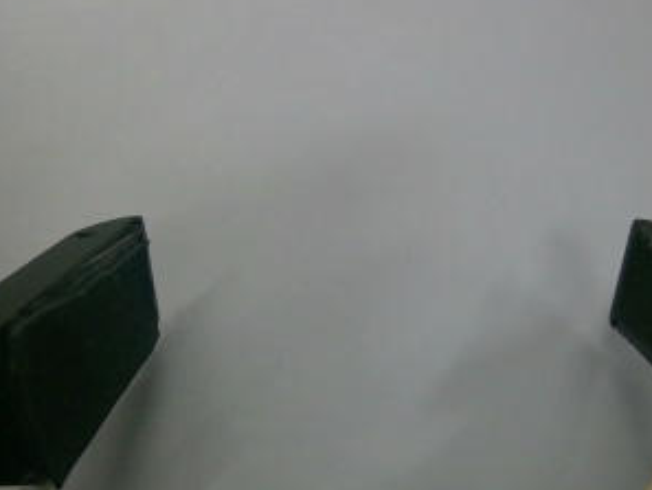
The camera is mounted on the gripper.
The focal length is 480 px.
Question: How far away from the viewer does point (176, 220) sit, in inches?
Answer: Its depth is about 4.9 inches.

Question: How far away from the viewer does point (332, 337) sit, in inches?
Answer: Its depth is about 4.2 inches.

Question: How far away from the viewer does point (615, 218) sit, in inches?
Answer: Its depth is about 4.8 inches.

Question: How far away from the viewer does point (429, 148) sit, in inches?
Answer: Its depth is about 5.3 inches.

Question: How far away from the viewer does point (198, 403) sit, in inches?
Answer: Its depth is about 3.9 inches.

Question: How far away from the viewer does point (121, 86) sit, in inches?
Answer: Its depth is about 5.9 inches.

